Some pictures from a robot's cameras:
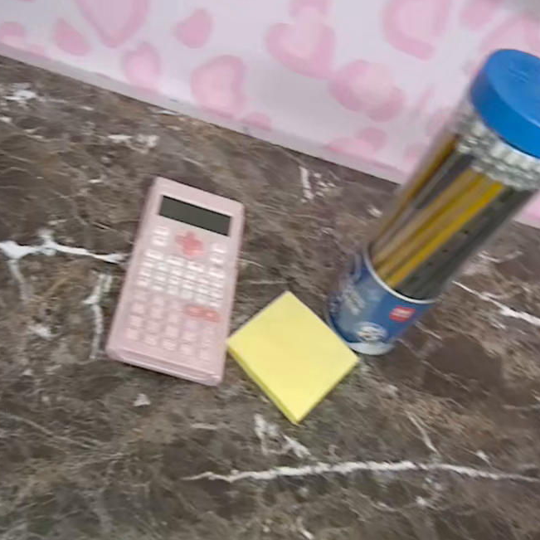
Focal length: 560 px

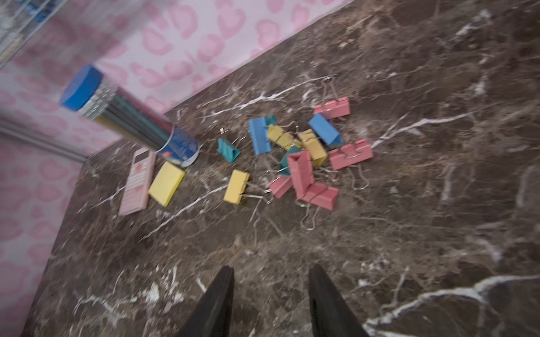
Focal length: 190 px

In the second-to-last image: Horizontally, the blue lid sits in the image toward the right.
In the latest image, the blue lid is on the left.
